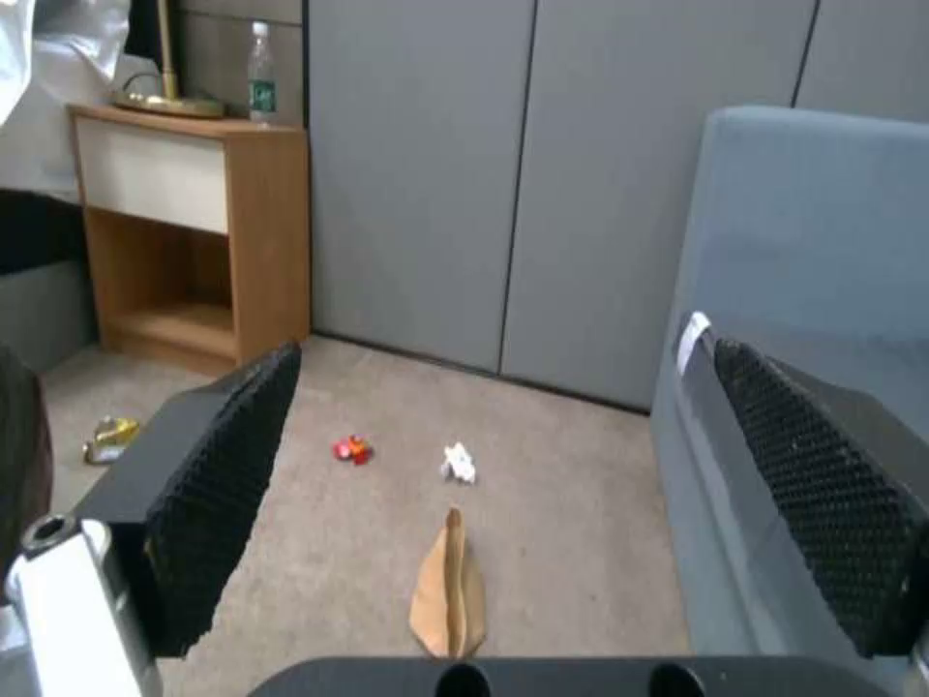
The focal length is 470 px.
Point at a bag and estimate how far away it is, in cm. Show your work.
Position in the image: (449, 595)
Endpoints: (417, 583), (483, 583)
Size in the image = 483 − 417 = 66 px
Real size ≈ 9.6 cm
Depth = focal length × real size / size in the image = 470 × 9.6 / 66 = 68.4 cm
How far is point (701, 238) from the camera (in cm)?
92.2
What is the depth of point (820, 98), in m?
0.931
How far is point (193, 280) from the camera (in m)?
1.372
